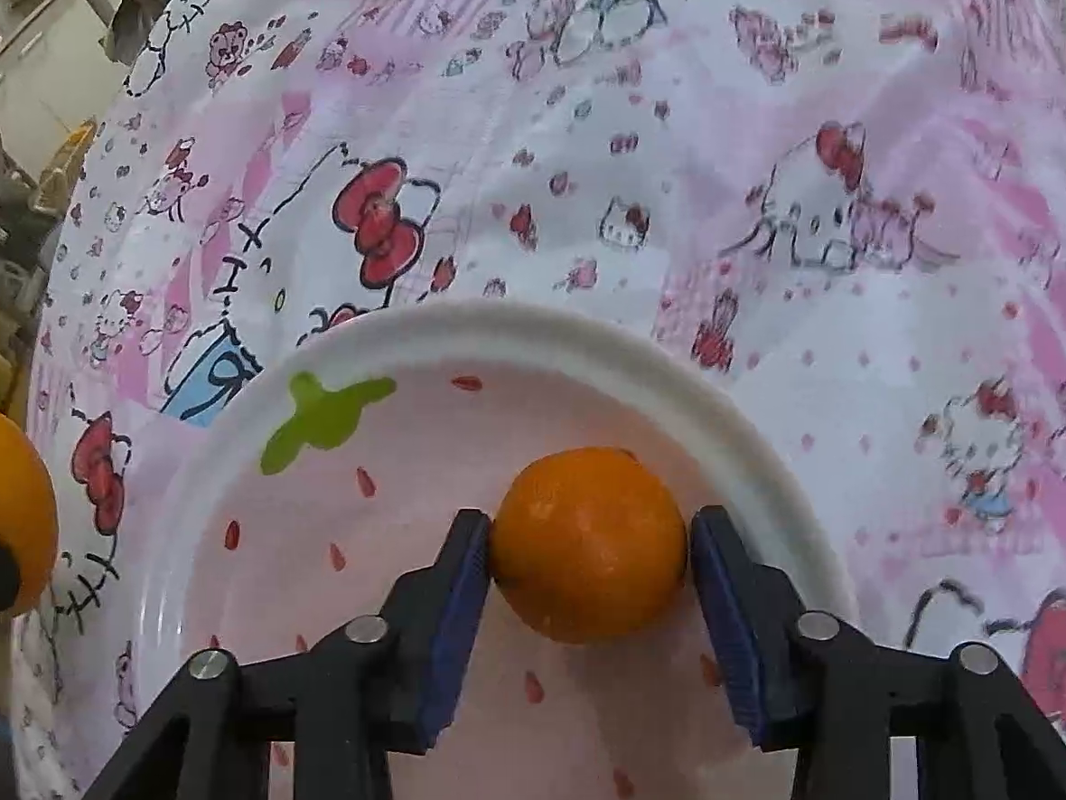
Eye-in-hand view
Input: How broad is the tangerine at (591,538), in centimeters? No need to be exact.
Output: 4
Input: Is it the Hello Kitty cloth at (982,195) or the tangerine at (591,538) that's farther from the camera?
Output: Hello Kitty cloth
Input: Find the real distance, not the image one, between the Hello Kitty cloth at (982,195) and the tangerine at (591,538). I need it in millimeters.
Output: 166
